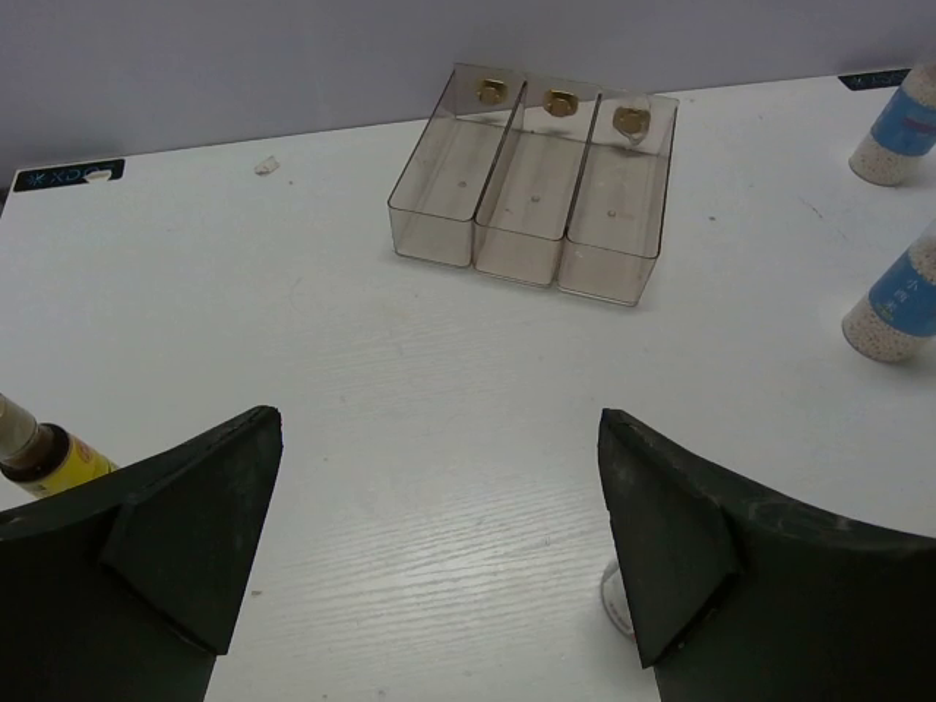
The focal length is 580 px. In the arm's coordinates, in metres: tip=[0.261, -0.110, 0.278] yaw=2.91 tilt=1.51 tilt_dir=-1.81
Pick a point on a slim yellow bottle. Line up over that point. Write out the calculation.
Slim yellow bottle: at (44, 459)
Spot straight below the gripper: (436, 627)
Offset right in the image ≈ -0.219 m
Offset up in the image ≈ 0.063 m
Image right, in the arm's axes = (cos(yaw), sin(yaw)) = (cos(2.91), sin(2.91)) = (-0.973, 0.230)
Image up, in the arm's axes = (-sin(yaw), cos(yaw)) = (-0.230, -0.973)
Move = offset right × image right + offset up × image up = -0.219 × (-0.973, 0.230) + 0.063 × (-0.230, -0.973) = (0.199, -0.112) m
New position = tip + move = (0.261, -0.110) + (0.199, -0.112) = (0.460, -0.222) m
Distance to move = √(0.199² + (-0.112)²) = 0.228 m
Lined up before moving (within 0.02 m)? 0.228 ≥ 0.02, so no
